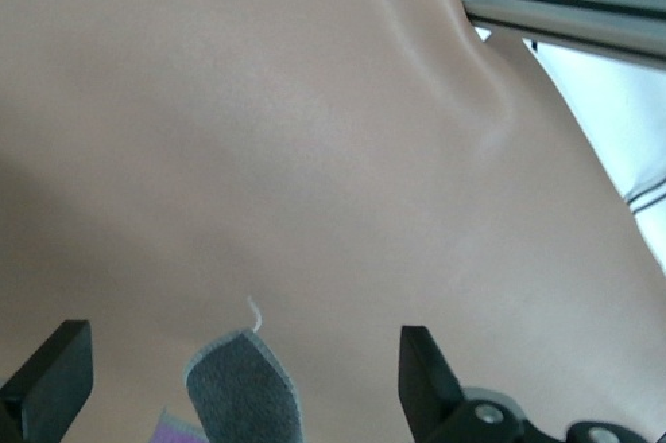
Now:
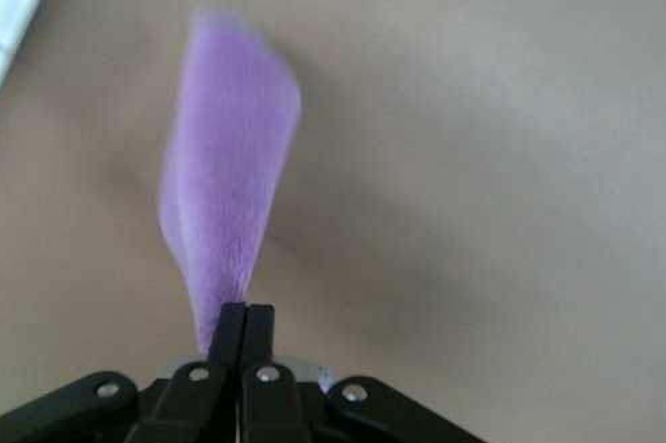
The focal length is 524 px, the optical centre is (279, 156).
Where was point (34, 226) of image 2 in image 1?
out of view
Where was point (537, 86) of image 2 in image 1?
[220, 62]
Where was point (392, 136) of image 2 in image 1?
[57, 95]
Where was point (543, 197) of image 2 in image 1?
[229, 182]
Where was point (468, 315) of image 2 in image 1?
[151, 310]
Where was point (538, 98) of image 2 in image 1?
[222, 76]
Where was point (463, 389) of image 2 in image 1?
[147, 394]
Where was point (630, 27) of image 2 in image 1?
[309, 18]
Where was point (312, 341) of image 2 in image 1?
out of view
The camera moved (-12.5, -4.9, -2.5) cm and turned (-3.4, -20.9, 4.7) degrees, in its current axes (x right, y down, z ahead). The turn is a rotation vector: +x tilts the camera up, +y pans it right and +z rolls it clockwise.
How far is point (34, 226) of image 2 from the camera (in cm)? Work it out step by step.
Same point in image 1: out of view, so can't triangulate
Depth ≈ 47.6 cm
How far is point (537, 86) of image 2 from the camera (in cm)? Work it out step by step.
Same point in image 1: (220, 62)
Lens distortion: small
With the camera's turn undone = (220, 62) rotated by (3.4, 20.9, -4.7) degrees = (405, 24)
Disparity in x = 405 - 537 = -132 px
Pixels from centre = 405 - 279 = 126 px
Depth = (focal length × move right - pixels from centre × move ahead) / disparity = (524 × (-12.5) - 126 × (-2.5)) / (-132) = (-6550 - (-315)) / (-132) = -6235 / (-132) = 47.2 cm
